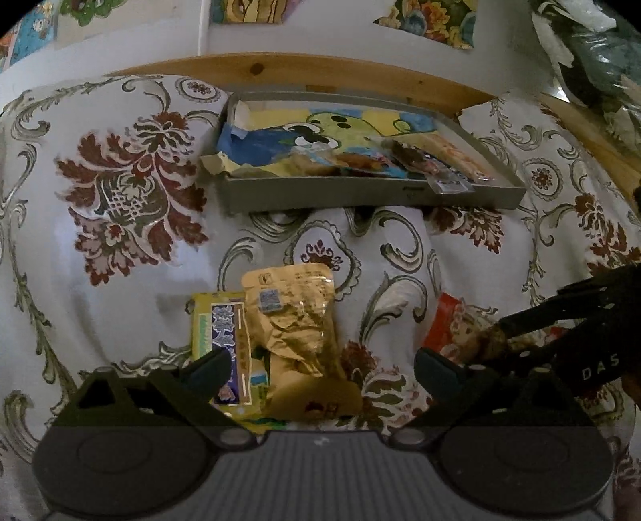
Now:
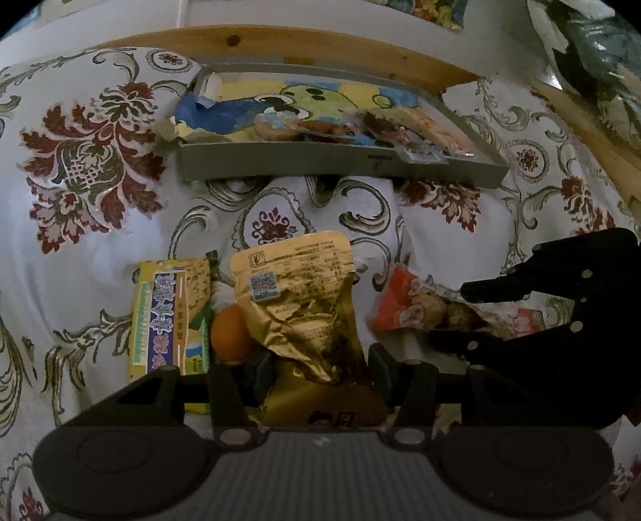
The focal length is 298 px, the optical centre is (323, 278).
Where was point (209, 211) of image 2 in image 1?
[254, 243]
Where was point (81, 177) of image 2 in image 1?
[125, 209]
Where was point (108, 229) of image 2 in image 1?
[158, 261]
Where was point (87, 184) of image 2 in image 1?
[132, 216]
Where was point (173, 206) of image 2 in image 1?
[219, 238]
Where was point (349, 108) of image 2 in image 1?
[375, 136]
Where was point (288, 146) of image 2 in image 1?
[329, 181]
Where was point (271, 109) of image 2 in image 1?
[302, 139]
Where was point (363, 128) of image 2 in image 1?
[393, 158]
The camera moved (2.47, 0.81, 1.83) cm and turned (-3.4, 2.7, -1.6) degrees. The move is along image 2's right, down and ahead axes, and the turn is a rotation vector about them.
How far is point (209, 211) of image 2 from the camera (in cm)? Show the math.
In image 1: (254, 243)
Lens distortion: too large to triangulate
Estimated depth ≈ 23.6 cm
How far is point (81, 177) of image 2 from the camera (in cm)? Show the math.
In image 1: (125, 209)
Lens distortion: too large to triangulate
Estimated depth ≈ 16.9 cm
